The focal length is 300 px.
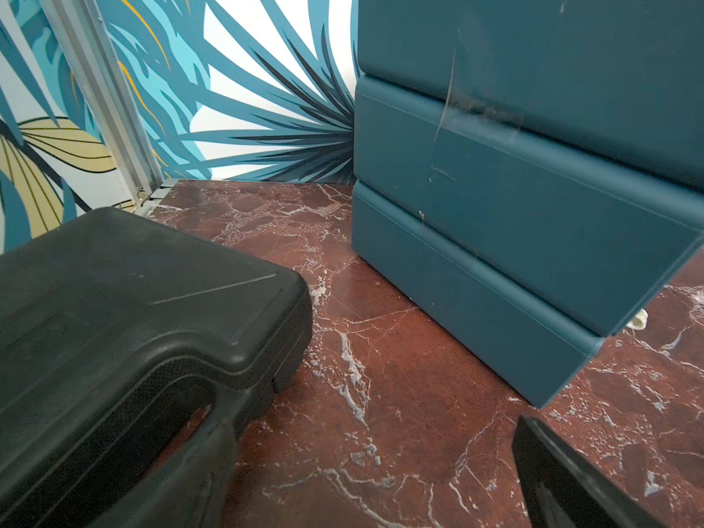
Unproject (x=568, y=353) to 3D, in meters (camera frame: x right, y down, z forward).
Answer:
(0.119, 0.046, 0.154)

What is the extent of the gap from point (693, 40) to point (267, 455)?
24.8 centimetres

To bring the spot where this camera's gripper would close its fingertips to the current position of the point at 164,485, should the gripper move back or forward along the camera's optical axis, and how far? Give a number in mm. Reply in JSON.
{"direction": "back", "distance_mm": 25}

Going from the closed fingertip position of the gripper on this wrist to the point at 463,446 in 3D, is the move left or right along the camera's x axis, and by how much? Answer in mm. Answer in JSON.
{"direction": "right", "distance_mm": 62}

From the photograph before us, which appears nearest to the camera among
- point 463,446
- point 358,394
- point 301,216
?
point 463,446

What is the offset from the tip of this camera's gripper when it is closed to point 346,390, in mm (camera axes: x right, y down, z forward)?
(-10, 31, 110)

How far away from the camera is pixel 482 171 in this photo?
15.8cm

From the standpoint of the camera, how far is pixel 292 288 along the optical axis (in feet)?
0.607

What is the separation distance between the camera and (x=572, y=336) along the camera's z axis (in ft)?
0.489

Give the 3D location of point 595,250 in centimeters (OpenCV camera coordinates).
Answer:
(11.1, -0.6, 12.6)

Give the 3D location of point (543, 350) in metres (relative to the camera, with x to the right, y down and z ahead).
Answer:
(0.113, 0.047, 0.166)

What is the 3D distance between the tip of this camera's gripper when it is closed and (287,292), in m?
0.103

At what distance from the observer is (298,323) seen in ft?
0.626

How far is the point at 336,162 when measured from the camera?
0.439 meters

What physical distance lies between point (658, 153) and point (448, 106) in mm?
96

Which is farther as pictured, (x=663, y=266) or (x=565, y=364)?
(x=565, y=364)

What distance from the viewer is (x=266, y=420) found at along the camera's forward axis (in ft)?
0.627

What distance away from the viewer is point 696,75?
0.283 ft

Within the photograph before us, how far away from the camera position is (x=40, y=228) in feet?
1.028

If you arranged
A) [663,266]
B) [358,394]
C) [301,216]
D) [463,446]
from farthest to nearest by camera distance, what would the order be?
[301,216] → [358,394] → [463,446] → [663,266]

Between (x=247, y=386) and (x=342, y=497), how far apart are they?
0.077m

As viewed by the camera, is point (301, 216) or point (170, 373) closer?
point (170, 373)

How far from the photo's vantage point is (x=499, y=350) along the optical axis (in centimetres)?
19.4

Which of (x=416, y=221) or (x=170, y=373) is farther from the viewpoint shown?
(x=416, y=221)

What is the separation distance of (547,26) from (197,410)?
10.28 inches

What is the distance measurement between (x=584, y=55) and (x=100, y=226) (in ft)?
0.958

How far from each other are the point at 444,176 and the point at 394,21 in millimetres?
88
